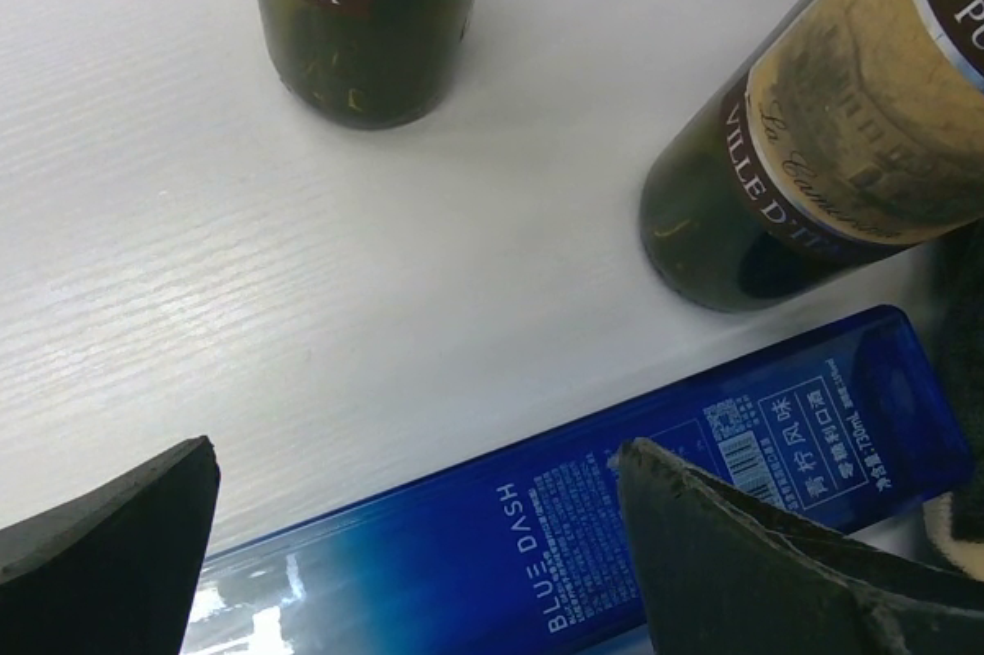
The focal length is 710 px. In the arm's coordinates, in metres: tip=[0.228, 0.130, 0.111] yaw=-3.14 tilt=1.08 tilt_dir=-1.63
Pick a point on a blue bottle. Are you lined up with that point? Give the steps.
Blue bottle: at (393, 606)
Going straight down, the gripper lands at: (385, 474)
Error right in the picture ≈ 0.000 m
Error up in the picture ≈ -0.038 m
Picture right, in the arm's axes = (cos(yaw), sin(yaw)) = (cos(-3.14), sin(-3.14)) = (-1.000, -0.002)
Picture up, in the arm's axes = (-sin(yaw), cos(yaw)) = (0.002, -1.000)
Move = error right × picture right + error up × picture up = 0.000 × (-1.000, -0.002) + (-0.038) × (0.002, -1.000) = (0.000, 0.038) m
New position = tip + move = (0.228, 0.130) + (0.000, 0.038) = (0.228, 0.168) m
Length of the move = √(0.000² + 0.038²) = 0.038 m
Lined up (within 0.02 m)? 0.038 ≥ 0.02, so no
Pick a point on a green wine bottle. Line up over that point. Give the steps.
Green wine bottle: at (365, 33)
Going straight down, the gripper lands at: (385, 474)
Error right in the picture ≈ -0.011 m
Error up in the picture ≈ 0.128 m
Picture right, in the arm's axes = (cos(yaw), sin(yaw)) = (cos(-3.14), sin(-3.14)) = (-1.000, -0.002)
Picture up, in the arm's axes = (-sin(yaw), cos(yaw)) = (0.002, -1.000)
Move = error right × picture right + error up × picture up = -0.011 × (-1.000, -0.002) + 0.128 × (0.002, -1.000) = (0.011, -0.128) m
New position = tip + move = (0.228, 0.130) + (0.011, -0.128) = (0.239, 0.002) m
Length of the move = √(0.011² + (-0.128)²) = 0.128 m
Lined up to begin with (within 0.02 m)? 0.128 ≥ 0.02, so no
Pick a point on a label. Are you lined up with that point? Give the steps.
Label: at (914, 112)
Going straight down, the gripper lands at: (385, 474)
Error right in the picture ≈ 0.101 m
Error up in the picture ≈ 0.069 m
Picture right, in the arm's axes = (cos(yaw), sin(yaw)) = (cos(-3.14), sin(-3.14)) = (-1.000, -0.002)
Picture up, in the arm's axes = (-sin(yaw), cos(yaw)) = (0.002, -1.000)
Move = error right × picture right + error up × picture up = 0.101 × (-1.000, -0.002) + 0.069 × (0.002, -1.000) = (-0.101, -0.069) m
New position = tip + move = (0.228, 0.130) + (-0.101, -0.069) = (0.127, 0.061) m
Length of the move = √((-0.101)² + (-0.069)²) = 0.122 m
Lined up (within 0.02 m)? 0.122 ≥ 0.02, so no
